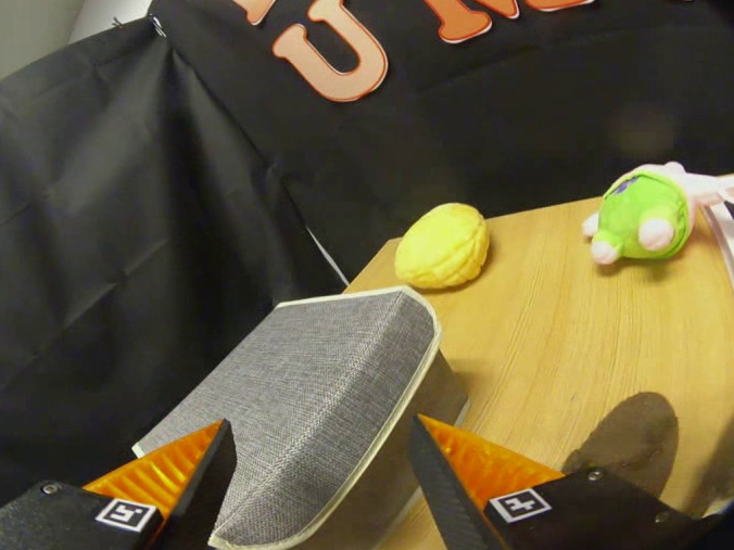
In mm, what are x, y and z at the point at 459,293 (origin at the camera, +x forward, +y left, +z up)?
(558, -150, -33)

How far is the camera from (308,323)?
1.079 feet

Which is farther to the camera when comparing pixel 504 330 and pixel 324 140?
pixel 324 140

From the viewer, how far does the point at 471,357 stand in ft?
1.372

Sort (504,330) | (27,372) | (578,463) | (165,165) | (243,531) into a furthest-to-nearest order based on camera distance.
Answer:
1. (165,165)
2. (27,372)
3. (504,330)
4. (578,463)
5. (243,531)

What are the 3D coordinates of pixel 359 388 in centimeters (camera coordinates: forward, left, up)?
(23.5, 0.3, -9.0)

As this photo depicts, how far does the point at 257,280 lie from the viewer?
104.4 centimetres

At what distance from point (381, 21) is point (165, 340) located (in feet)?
3.441

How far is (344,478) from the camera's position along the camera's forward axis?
0.681 feet

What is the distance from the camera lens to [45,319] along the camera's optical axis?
0.646 meters

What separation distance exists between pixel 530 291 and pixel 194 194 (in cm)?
94.0

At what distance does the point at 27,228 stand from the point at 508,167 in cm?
125.8

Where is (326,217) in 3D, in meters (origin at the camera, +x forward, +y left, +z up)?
(1.139, 0.130, 0.215)

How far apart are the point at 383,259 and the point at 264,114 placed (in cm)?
65.6

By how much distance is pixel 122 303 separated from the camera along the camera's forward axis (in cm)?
78.1

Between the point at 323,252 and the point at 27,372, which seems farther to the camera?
the point at 323,252

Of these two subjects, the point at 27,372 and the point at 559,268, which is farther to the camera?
the point at 27,372

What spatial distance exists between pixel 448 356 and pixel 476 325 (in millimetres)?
63

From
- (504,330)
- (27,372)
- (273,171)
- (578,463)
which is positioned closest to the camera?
(578,463)

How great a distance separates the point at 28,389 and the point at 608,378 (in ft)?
3.885

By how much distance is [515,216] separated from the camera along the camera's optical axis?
674 mm

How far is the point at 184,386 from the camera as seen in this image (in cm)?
82.9

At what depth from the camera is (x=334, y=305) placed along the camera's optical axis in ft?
1.094
